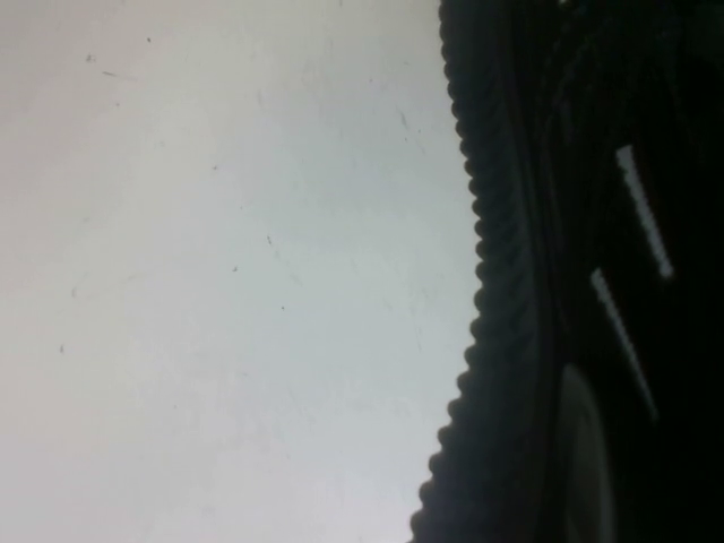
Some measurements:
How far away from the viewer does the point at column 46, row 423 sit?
32.6 centimeters

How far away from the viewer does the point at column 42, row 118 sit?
33.4 centimeters

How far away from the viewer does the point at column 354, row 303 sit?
38.9 centimeters

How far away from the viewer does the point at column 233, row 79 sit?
37.1 centimeters

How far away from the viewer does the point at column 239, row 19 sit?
37.6 centimeters

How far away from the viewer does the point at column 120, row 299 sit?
34.0 centimeters

